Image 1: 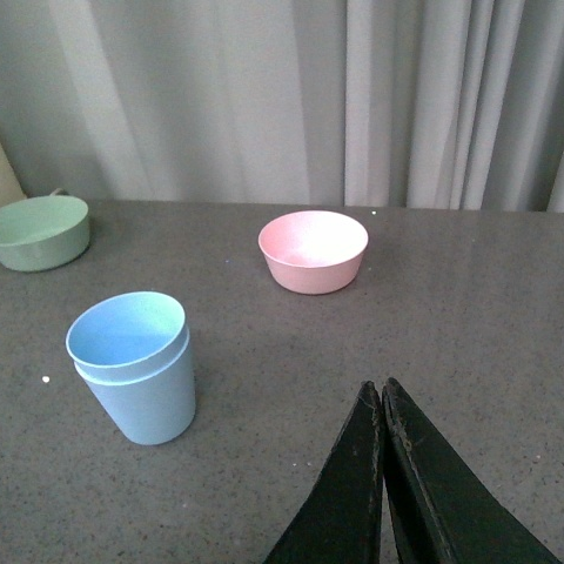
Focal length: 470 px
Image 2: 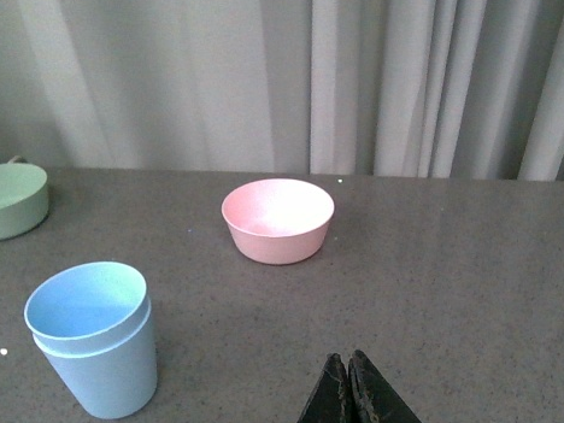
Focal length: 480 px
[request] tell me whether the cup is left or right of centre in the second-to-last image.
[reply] left
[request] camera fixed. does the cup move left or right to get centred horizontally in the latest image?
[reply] right
